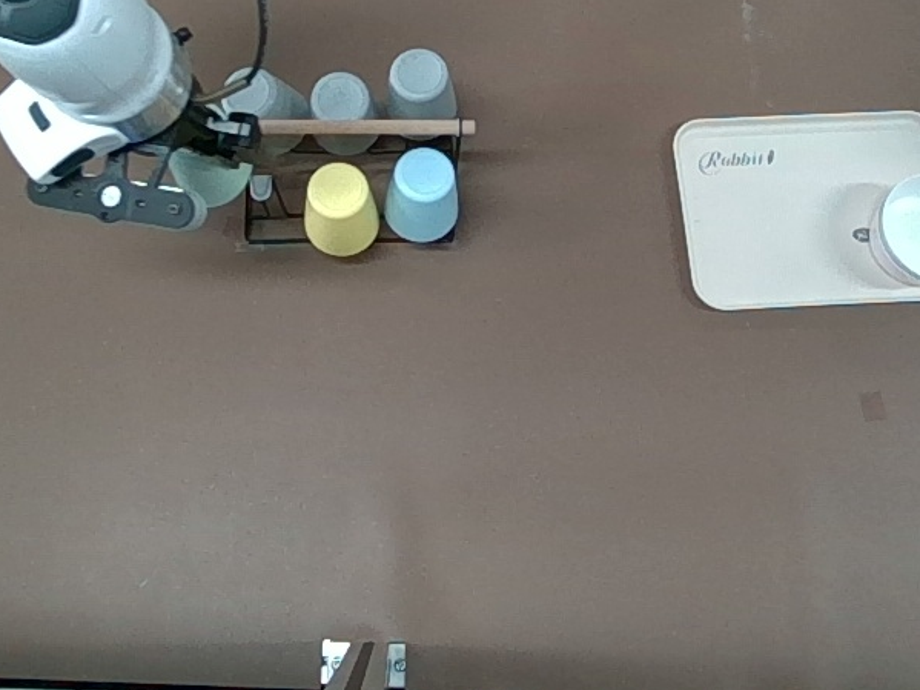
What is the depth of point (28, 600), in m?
0.986
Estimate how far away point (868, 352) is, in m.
1.065
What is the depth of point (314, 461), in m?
1.029
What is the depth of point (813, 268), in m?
1.092
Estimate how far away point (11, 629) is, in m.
0.979
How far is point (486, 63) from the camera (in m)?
1.180
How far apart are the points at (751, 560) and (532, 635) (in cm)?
23.3
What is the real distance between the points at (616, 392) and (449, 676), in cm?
32.6
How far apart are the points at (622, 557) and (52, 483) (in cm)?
58.0
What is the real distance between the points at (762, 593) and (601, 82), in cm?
57.1
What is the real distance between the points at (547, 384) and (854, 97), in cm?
49.8
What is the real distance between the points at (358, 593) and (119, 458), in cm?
28.0
